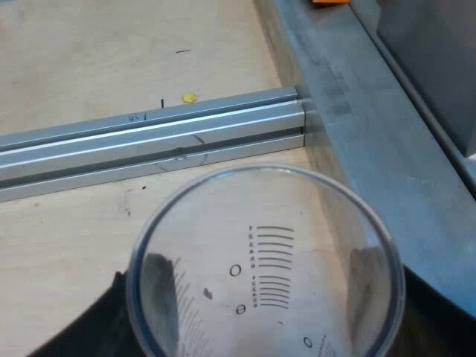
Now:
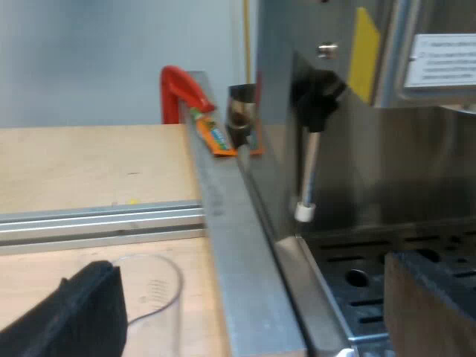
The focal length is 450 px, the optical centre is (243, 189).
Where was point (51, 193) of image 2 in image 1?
[69, 93]
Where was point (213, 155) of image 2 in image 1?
[311, 6]
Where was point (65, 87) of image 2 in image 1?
out of view
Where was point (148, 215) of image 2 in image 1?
[219, 120]
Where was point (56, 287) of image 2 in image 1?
[95, 249]
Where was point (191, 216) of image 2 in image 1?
[288, 116]
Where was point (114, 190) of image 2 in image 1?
[159, 82]
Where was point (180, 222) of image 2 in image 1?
[271, 126]
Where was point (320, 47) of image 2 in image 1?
out of view
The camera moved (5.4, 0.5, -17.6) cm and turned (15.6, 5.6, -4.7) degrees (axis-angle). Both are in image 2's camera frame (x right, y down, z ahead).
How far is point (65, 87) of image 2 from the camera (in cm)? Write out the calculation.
In image 1: out of view, so can't triangulate
Depth by eye ≈ 115.0 cm
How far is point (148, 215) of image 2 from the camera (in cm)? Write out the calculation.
In image 1: (219, 120)
Lens distortion: small
Without the rotation = (219, 120) rotated by (-15.6, -5.6, 4.7) degrees = (175, 240)
Shift in x = 175 − 148 = 27 px
Pixels from centre = 175 − 243 = -68 px
Depth = (focal length × move right − pixels from centre × move ahead) ÷ shift = (450 × 5.4 − (-68) × (-17.6)) ÷ 27 = (2430 − 1196.8) ÷ 27 = 1233.2 ÷ 27 = 45.7 cm
